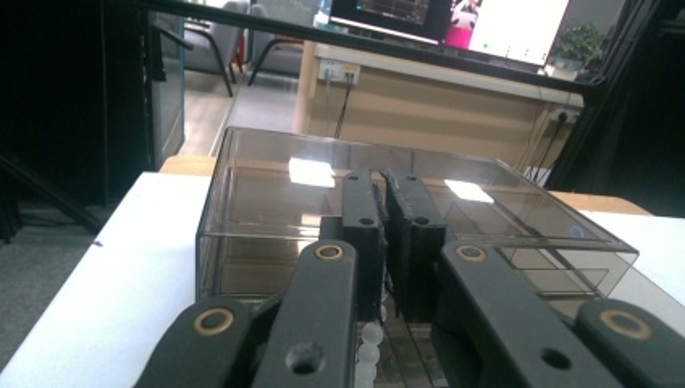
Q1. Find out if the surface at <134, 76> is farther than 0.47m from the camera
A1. Yep

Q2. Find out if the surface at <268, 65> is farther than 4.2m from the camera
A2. Nope

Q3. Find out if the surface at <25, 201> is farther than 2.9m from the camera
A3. Nope

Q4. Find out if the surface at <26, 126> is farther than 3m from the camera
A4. Nope

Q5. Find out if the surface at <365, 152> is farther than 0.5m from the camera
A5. Nope

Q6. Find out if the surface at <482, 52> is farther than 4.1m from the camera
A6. Nope

